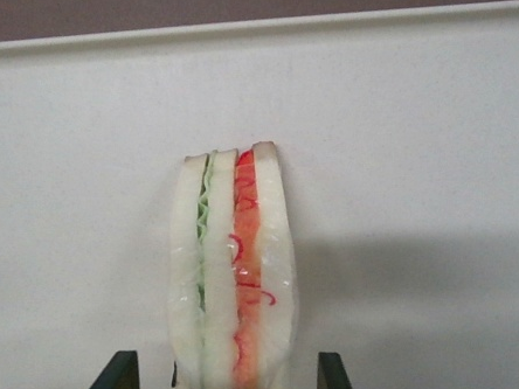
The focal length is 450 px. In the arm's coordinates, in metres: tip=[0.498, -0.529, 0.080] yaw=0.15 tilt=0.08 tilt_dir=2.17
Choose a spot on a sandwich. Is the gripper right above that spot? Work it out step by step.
Sandwich: at (232, 289)
Spot straight below the gripper: (230, 369)
Error right in the picture ≈ 0.000 m
Error up in the picture ≈ 0.026 m
Picture right, in the arm's axes = (cos(yaw), sin(yaw)) = (cos(0.15), sin(0.15)) = (0.989, 0.149)
Picture up, in the arm's axes = (-sin(yaw), cos(yaw)) = (-0.149, 0.989)
Move = error right × picture right + error up × picture up = 0.000 × (0.989, 0.149) + 0.026 × (-0.149, 0.989) = (-0.004, 0.026) m
Target = tip + move = (0.498, -0.529) + (-0.004, 0.026) = (0.494, -0.503) m
Length of the move = √((-0.004)² + 0.026²) = 0.026 m
Lined up (within 0.02 m)? 0.026 ≥ 0.02, so no
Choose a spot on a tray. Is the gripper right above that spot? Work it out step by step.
Tray: at (448, 171)
Spot straight below the gripper: (230, 369)
Error right in the picture ≈ 0.104 m
Error up in the picture ≈ 0.071 m
Picture right, in the arm's axes = (cos(yaw), sin(yaw)) = (cos(0.15), sin(0.15)) = (0.989, 0.149)
Picture up, in the arm's axes = (-sin(yaw), cos(yaw)) = (-0.149, 0.989)
Move = error right × picture right + error up × picture up = 0.104 × (0.989, 0.149) + 0.071 × (-0.149, 0.989) = (0.092, 0.086) m
Target = tip + move = (0.498, -0.529) + (0.092, 0.086) = (0.590, -0.443) m
Length of the move = √(0.092² + 0.086²) = 0.126 m
Lined up (within 0.02 m)? 0.126 ≥ 0.02, so no
